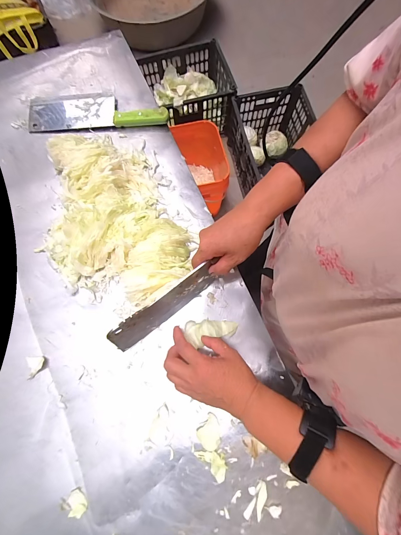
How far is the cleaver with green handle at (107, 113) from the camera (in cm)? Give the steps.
Endpoints: (28, 116), (165, 108)
Actual span ~ 28.2 cm
Apparent span = sqrt((165 - 28)**2 + (116 - 108)**2) = 137 px
Focal length ~ 260 px
Depth = focal length * actual span / apparent span = 260 * 28.2 / 137 = 53.5 cm
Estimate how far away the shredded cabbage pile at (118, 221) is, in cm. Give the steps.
Endpoints: (131, 151), (132, 304)
Actual span ~ 27.0 cm
Apparent span = sqrt((132 - 131)**2 + (304 - 151)**2) = 153 px
Depth = focal length * actual span / apparent span = 260 * 27.0 / 153 = 45.9 cm
